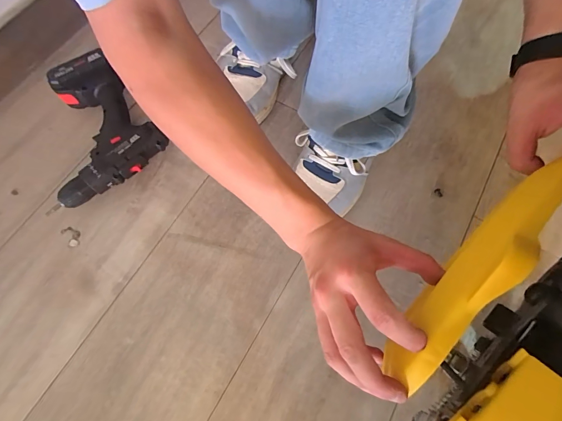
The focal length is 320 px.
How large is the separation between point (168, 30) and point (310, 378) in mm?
420

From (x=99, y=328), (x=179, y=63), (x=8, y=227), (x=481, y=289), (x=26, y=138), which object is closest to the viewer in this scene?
(x=481, y=289)

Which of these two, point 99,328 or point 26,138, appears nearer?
point 99,328

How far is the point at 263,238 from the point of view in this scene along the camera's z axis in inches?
19.12

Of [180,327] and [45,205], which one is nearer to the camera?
[180,327]

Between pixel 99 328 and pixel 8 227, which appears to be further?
pixel 8 227

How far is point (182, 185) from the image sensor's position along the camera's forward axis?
52.4cm

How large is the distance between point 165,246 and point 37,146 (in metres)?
0.285

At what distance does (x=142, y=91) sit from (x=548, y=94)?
34.1 cm

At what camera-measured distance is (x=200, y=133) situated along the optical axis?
27.7 cm

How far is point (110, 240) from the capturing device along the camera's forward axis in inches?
19.23

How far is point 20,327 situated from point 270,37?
0.515 meters

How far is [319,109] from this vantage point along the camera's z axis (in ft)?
1.252

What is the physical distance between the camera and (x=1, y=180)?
524mm

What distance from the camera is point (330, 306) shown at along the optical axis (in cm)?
24.8

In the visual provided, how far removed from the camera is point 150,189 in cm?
52.0

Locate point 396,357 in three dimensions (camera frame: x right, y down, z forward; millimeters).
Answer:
(90, 115, 243)

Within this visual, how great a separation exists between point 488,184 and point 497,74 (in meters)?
0.245

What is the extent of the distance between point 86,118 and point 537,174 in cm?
66.5

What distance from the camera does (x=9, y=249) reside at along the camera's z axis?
1.570 feet

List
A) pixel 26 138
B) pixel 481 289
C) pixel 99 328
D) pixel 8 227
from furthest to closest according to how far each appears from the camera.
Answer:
pixel 26 138 → pixel 8 227 → pixel 99 328 → pixel 481 289

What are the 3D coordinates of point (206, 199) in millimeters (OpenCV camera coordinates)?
(-119, -17, 510)

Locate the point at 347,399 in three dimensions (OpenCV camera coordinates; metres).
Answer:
(0.086, 0.243, 0.403)
